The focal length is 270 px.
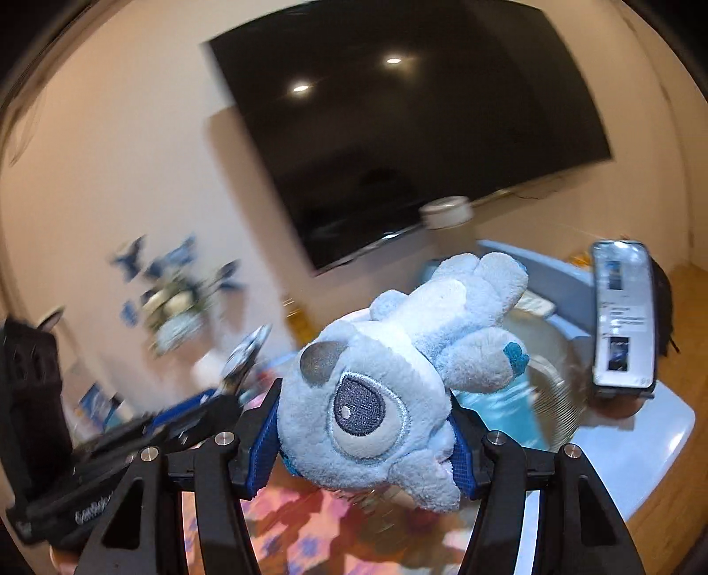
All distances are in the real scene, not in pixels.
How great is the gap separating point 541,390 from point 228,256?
1.939 feet

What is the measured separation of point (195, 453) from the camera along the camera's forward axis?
0.225 ft

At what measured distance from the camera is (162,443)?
92 mm

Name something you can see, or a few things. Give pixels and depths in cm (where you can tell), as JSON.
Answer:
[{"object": "round woven basket", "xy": [549, 398], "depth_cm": 23.9}, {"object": "pale blue plush animal", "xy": [398, 367], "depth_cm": 8.2}, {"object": "phone", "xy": [624, 314]}]

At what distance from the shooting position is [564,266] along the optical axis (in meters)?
0.306

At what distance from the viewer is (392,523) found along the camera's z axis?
20.4 centimetres

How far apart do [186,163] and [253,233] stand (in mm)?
226

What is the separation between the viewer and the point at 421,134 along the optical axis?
40.4cm

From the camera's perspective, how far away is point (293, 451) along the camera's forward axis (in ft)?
0.278

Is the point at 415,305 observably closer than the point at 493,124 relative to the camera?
Yes

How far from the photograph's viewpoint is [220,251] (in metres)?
0.515

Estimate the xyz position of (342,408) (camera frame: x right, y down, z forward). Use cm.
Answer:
(-0.4, 2.9, 8.0)

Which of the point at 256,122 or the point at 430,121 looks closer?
the point at 256,122

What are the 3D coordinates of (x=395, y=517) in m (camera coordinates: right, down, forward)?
(0.038, 0.199, 0.209)

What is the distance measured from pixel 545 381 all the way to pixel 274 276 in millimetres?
522

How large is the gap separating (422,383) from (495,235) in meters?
0.643

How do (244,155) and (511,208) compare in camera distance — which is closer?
(244,155)

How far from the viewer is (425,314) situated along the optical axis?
99 millimetres
